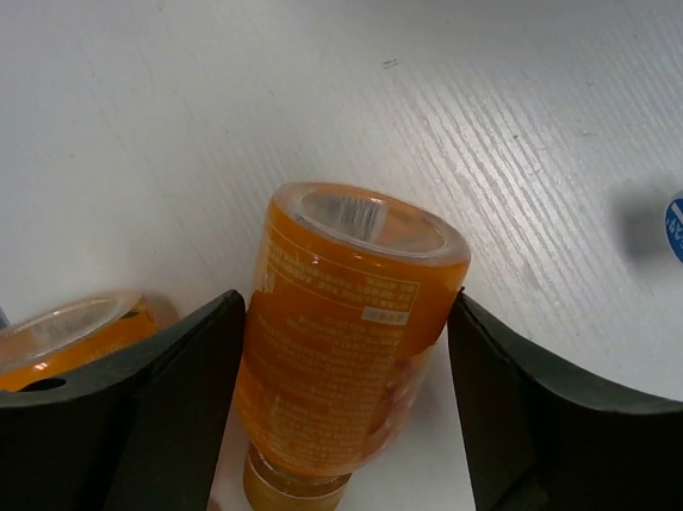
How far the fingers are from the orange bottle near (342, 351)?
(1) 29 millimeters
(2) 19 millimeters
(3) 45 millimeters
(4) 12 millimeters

(1)

